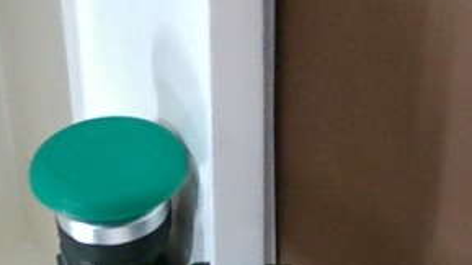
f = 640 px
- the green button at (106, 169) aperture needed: 3.7cm
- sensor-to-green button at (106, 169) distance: 15.2cm
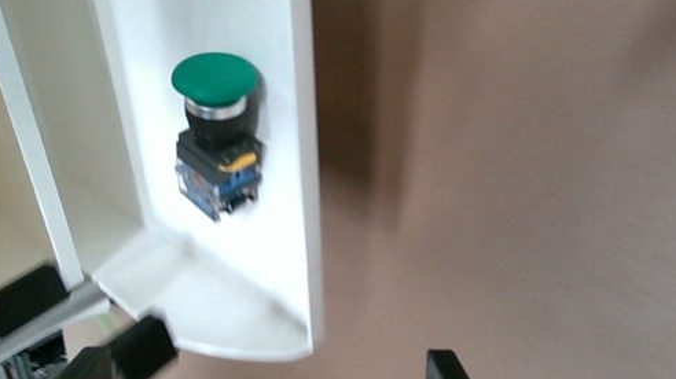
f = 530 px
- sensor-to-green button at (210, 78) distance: 23.7cm
